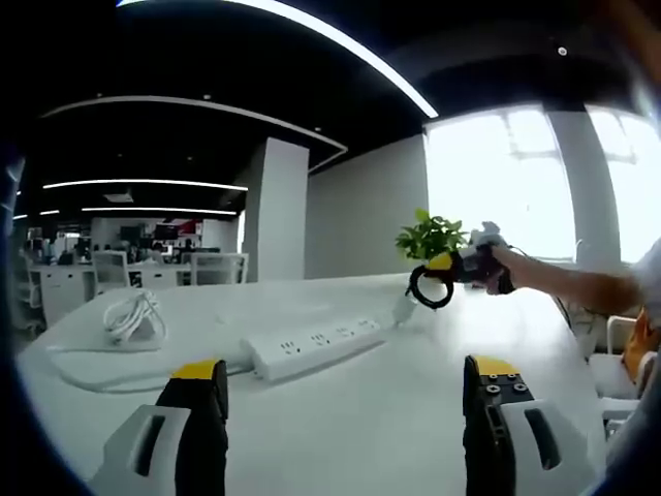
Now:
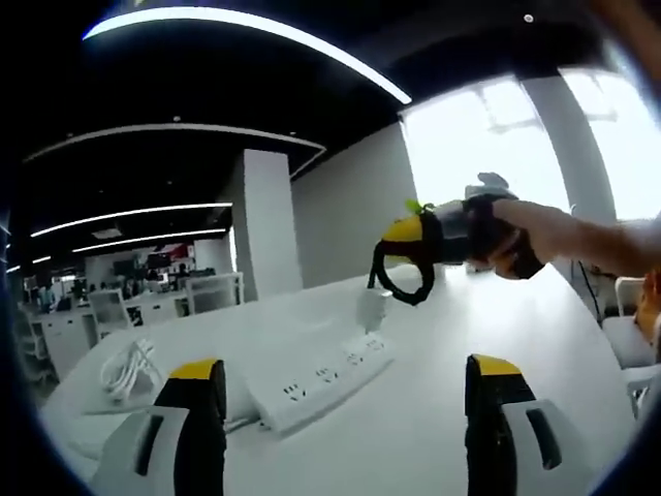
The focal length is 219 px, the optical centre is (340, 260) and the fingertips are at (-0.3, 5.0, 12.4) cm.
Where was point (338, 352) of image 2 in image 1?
[331, 325]
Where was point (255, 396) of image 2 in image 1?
[253, 347]
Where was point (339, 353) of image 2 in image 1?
[332, 326]
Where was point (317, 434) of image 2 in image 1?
[309, 387]
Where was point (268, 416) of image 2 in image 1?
[262, 367]
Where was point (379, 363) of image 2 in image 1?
[370, 339]
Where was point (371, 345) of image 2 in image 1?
[362, 324]
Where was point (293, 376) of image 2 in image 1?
[289, 336]
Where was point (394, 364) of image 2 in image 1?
[385, 344]
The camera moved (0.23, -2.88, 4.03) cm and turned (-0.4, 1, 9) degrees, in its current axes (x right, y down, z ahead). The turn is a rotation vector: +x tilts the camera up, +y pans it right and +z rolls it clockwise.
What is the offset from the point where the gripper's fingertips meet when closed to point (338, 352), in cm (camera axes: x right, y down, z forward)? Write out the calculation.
In image 1: (331, 325)
Lens distortion: too large to triangulate
Estimated depth ≈ 26.6 cm
Right of the camera ≈ -0.3 cm
Down from the camera ≈ 11.9 cm
From the fingertips = (right, down, depth) − fingertips = (-0.3, 11.9, 26.6) − (-0.3, 5.0, 12.4) = (0.0, 6.9, 14.2) cm
Between the fingers? no
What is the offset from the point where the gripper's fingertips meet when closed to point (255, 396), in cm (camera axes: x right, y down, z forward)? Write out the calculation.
In image 1: (253, 347)
Lens distortion: too large to triangulate
Estimated depth ≈ 18.1 cm
Right of the camera ≈ -8.7 cm
Down from the camera ≈ 13.9 cm
From the fingertips = (right, down, depth) − fingertips = (-8.7, 13.9, 18.1) − (-0.3, 5.0, 12.4) = (-8.4, 8.9, 5.7) cm
Between the fingers? no
